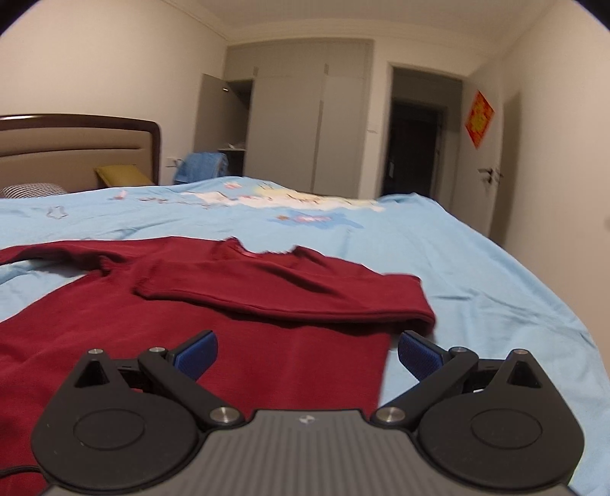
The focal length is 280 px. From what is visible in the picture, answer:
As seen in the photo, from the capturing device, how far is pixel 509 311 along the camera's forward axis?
0.31 meters

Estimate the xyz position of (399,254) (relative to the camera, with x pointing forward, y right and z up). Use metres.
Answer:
(0.537, 0.177, 0.015)

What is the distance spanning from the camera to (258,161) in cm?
295.1

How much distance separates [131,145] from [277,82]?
69.23 inches

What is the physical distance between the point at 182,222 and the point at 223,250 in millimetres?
310

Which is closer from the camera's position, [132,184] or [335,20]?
[132,184]

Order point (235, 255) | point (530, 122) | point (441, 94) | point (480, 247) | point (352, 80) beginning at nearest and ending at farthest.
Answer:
point (235, 255) < point (480, 247) < point (530, 122) < point (352, 80) < point (441, 94)

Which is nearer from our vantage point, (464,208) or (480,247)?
(480,247)

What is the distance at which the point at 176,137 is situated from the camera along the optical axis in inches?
95.85

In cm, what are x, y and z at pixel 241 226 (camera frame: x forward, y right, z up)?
(68.5, -17.1, 8.8)

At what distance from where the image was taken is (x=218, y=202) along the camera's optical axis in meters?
1.15

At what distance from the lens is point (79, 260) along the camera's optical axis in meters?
0.32

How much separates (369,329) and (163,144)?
9.192 ft

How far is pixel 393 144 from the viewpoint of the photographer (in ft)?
12.80

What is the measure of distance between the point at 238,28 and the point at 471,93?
2774 millimetres

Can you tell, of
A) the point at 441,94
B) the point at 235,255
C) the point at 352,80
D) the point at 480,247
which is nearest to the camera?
the point at 235,255

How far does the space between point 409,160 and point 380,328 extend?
4.30 metres

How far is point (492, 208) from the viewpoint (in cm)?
178.3

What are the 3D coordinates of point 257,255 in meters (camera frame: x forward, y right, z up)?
(0.453, -0.085, 0.011)

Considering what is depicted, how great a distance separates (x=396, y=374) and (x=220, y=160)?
2.80m

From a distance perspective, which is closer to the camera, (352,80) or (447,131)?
(352,80)

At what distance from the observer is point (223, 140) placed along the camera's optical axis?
10.316 ft

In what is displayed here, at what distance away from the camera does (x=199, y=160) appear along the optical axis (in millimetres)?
2599
